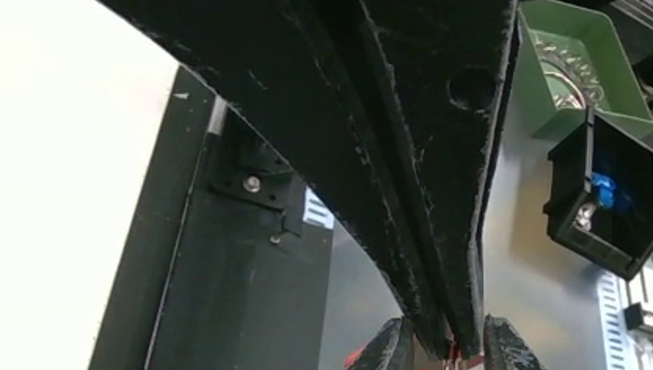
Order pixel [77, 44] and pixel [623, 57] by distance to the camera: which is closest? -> pixel [77, 44]
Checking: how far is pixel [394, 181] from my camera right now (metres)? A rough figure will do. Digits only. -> 0.12
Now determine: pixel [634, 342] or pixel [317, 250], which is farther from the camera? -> pixel [634, 342]
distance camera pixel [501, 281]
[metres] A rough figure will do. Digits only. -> 0.70
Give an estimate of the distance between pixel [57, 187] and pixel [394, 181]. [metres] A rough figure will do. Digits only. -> 0.49
